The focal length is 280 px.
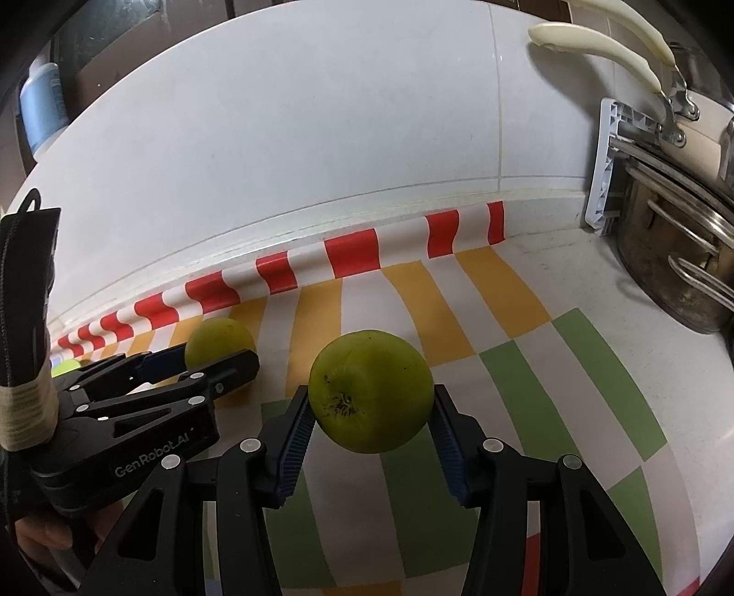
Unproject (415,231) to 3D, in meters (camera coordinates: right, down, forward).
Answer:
(0.037, -0.071, 0.230)

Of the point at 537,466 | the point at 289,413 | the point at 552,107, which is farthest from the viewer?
the point at 552,107

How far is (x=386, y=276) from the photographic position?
24.0 centimetres

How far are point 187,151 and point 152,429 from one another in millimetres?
209

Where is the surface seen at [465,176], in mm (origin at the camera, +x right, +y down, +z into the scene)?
(87, -129, 230)

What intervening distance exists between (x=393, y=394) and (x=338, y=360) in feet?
0.077

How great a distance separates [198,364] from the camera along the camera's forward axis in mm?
149

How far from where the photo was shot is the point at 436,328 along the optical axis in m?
0.192

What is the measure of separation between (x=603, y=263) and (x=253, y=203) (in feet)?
1.139

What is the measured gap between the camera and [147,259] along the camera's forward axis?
21.5 centimetres

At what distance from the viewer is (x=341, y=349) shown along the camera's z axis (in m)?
0.103

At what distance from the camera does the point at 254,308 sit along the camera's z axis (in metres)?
0.236

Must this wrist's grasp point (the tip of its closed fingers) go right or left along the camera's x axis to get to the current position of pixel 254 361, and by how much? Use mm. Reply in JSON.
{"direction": "left", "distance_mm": 70}

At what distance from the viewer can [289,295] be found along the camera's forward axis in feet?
0.792

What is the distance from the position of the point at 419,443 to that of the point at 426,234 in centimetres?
16.9

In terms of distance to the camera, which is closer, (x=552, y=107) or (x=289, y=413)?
(x=289, y=413)

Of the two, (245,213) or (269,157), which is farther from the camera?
(245,213)

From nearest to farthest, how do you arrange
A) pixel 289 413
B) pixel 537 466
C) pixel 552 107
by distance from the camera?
pixel 537 466 → pixel 289 413 → pixel 552 107

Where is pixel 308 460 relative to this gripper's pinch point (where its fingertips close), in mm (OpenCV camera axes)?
(-36, 43, 9)

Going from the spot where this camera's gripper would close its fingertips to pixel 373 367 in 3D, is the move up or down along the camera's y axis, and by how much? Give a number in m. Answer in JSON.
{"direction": "up", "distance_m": 0.019}

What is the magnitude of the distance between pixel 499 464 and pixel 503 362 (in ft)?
0.351

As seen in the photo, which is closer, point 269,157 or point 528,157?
point 269,157

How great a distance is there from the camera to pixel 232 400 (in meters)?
0.170

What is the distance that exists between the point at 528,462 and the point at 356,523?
89 millimetres

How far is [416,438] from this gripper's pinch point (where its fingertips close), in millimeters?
38

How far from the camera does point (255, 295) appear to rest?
243mm

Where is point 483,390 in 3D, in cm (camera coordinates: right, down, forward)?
(6.5, 4.4, 15.2)
